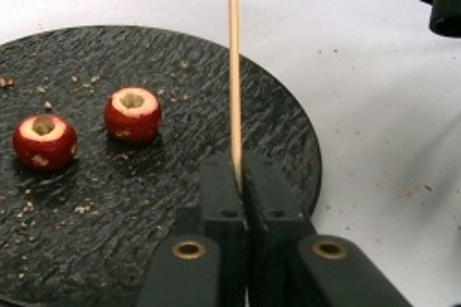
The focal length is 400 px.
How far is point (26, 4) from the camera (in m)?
0.334
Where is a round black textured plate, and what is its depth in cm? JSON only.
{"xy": [39, 238], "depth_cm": 16.5}
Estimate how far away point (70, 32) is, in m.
0.268
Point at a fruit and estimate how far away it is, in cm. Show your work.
Position in the image: (133, 111)
Edges: (103, 114), (160, 114)
Size in the image = 160 - 103 = 57 px
Physical size ≈ 3.0 cm
Depth = focal length * physical size / size in the image = 400 * 3.0 / 57 = 21.1 cm
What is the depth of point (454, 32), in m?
0.157
